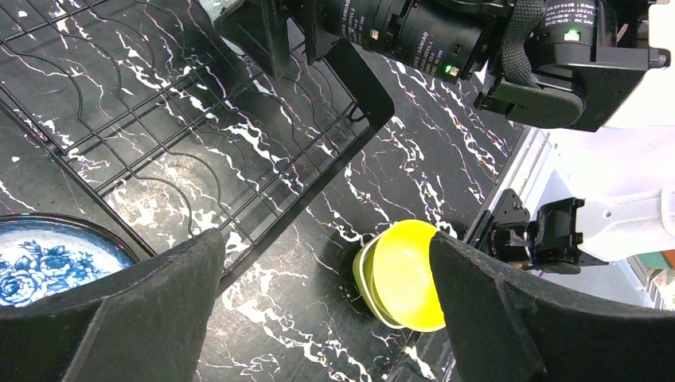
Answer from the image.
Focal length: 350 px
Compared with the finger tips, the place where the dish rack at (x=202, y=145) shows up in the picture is higher.
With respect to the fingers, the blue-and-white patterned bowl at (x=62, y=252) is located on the left.
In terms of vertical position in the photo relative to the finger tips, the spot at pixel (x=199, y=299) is further down.
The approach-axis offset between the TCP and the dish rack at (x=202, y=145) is 0.17 m.
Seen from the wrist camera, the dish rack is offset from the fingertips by 0.13 m left.
